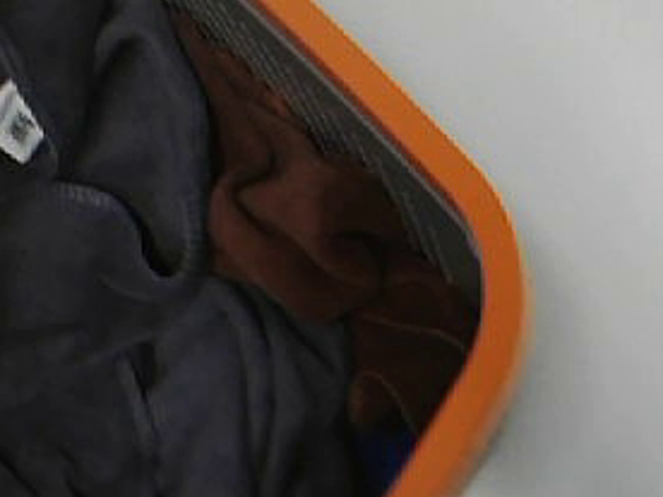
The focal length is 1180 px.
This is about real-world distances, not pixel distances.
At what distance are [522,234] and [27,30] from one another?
205mm

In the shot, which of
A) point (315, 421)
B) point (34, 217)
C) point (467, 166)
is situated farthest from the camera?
point (34, 217)

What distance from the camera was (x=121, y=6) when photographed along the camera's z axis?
0.437m

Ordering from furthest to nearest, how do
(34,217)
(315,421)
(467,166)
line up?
(34,217) > (315,421) > (467,166)

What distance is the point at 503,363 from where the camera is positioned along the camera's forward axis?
0.273 m

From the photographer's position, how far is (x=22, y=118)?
442 mm

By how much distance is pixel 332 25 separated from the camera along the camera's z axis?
0.304 m

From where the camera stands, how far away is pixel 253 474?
39.4 centimetres

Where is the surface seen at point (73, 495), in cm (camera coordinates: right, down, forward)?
(-9.4, 9.1, 42.9)

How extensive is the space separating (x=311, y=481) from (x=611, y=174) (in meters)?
0.181

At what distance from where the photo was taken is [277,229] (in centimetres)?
39.4

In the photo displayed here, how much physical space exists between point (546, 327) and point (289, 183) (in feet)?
0.451

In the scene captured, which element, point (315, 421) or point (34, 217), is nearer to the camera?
point (315, 421)

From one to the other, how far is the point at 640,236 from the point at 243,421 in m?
0.176

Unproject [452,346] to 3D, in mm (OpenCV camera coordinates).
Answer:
(41, 33, 402)

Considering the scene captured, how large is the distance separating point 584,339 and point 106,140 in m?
0.200

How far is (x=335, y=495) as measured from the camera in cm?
38.8

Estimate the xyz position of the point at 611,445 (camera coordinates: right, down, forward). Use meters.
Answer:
(0.106, 0.075, 0.449)

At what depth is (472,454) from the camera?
280mm

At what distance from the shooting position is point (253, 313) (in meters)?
0.421

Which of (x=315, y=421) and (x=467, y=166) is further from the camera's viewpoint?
(x=315, y=421)

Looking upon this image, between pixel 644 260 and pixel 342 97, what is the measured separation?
191 mm
